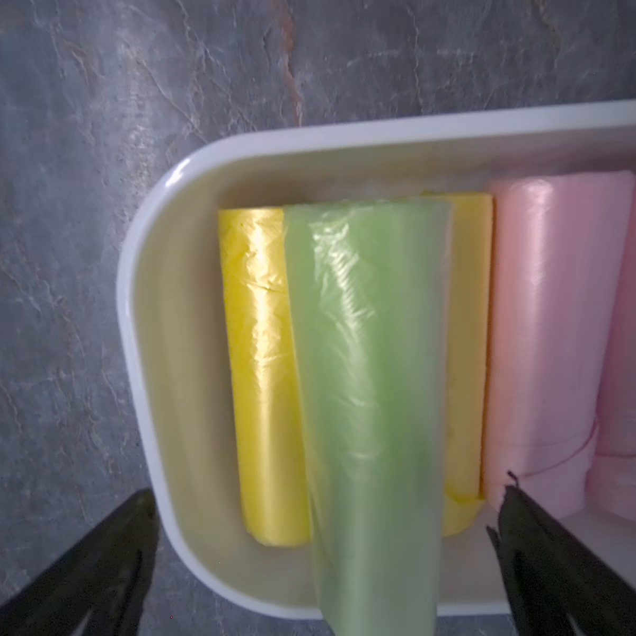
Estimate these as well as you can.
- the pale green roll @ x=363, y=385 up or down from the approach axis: Up
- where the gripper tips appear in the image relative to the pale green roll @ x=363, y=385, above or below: Below
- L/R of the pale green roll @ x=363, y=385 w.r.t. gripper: Right
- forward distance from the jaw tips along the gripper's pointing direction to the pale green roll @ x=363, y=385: 1.4 cm
